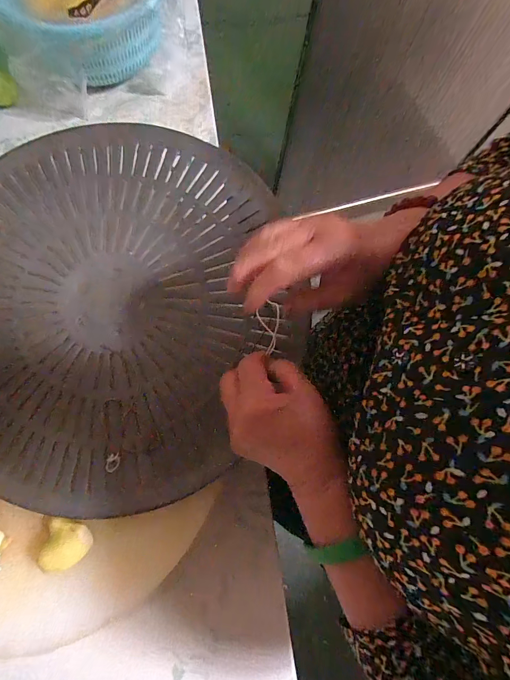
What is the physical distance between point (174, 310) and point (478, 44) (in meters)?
1.02

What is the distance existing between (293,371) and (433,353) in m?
0.10

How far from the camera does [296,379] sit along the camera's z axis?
26.6 centimetres

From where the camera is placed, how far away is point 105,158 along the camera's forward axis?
16.10 inches

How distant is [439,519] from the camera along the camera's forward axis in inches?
6.89

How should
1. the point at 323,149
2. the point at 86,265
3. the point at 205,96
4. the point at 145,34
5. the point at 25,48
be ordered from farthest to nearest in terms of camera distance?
the point at 323,149, the point at 205,96, the point at 145,34, the point at 25,48, the point at 86,265

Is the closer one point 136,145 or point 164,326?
point 164,326

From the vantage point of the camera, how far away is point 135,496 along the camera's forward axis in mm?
295

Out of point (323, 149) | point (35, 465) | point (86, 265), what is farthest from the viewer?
point (323, 149)

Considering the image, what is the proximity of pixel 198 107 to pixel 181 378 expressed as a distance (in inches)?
18.19

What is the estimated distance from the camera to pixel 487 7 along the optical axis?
2.618ft

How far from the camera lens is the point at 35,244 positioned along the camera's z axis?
1.230 ft

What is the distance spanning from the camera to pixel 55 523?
281 millimetres

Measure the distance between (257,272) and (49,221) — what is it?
305mm

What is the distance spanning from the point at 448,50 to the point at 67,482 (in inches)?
46.17

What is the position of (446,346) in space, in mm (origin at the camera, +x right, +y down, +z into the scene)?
(105, 5, 199)

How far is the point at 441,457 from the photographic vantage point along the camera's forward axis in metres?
0.18

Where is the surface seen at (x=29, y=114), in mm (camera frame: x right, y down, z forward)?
(-372, -364, 517)

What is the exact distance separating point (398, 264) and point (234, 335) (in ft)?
0.56

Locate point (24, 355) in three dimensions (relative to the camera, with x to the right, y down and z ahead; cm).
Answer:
(-25.8, 1.8, 33.2)

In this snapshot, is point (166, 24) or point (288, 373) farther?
point (166, 24)

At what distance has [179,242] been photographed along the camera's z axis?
390 mm

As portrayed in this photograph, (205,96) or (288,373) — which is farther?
(205,96)
